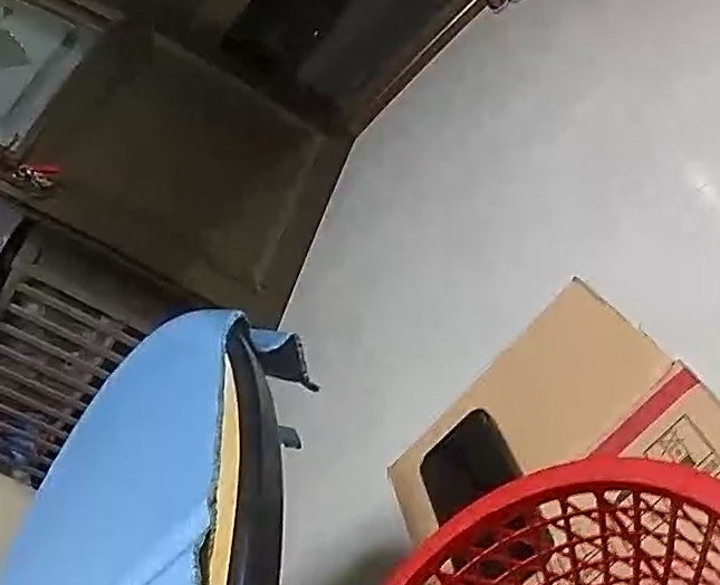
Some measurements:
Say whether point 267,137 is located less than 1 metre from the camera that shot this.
no
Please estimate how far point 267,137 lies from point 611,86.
roughly 1.37 metres
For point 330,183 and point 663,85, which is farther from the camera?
point 330,183
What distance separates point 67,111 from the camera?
roughly 2.04 metres
